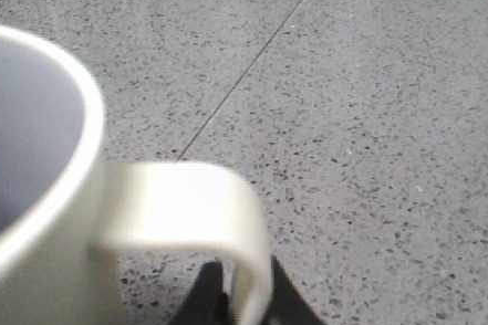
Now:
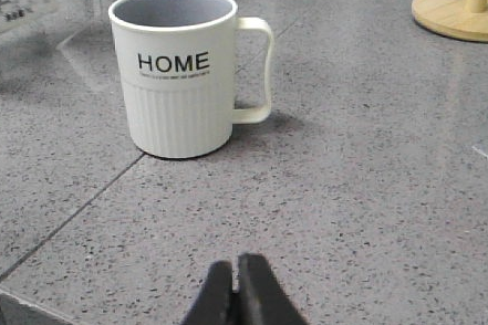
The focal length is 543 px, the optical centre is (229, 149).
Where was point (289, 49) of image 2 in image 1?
[279, 95]
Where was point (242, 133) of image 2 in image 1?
out of view
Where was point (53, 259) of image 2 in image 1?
out of view
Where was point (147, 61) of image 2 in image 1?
out of view
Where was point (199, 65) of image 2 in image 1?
out of view
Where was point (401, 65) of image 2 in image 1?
out of view
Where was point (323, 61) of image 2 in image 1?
[356, 132]
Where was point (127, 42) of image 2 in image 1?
out of view
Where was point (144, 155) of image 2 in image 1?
out of view
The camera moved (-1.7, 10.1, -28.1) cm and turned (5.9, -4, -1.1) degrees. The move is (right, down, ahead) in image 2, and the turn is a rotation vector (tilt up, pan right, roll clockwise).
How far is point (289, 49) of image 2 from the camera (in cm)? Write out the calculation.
Same point in image 1: (279, 95)
Lens distortion: small
Corrected for the turn = (279, 95) rotated by (-5.9, 4, 1.1) degrees = (318, 152)
Parallax in y = 152 - 49 = 103 px
Pixels from centre = 152 - 149 = 3 px
Depth = (focal length · move down - pixels from centre · move ahead) / parallax = (543 · 10.1 - 3 · (-28.1)) / 103 = (5484.3 - (-84.3)) / 103 = 5568.6 / 103 = 54.1 cm
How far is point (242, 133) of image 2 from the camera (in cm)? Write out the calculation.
Same point in image 1: out of view, so can't triangulate
Estimated depth ≈ 40.8 cm
